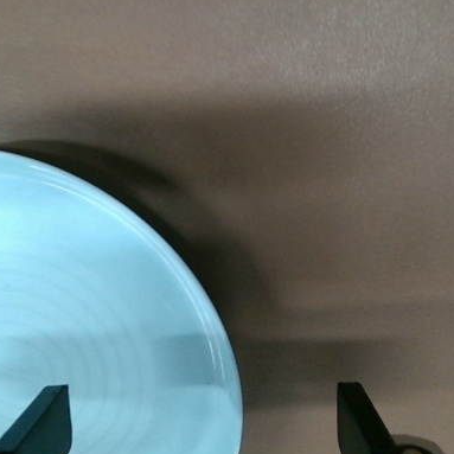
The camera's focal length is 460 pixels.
[request] How much left-right adjustment before the fingers are lined up with the plate at (6, 331)? I need it in inches.
[reply] 3.1 in left
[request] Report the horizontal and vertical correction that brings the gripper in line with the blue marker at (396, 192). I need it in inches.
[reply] no blue marker visible
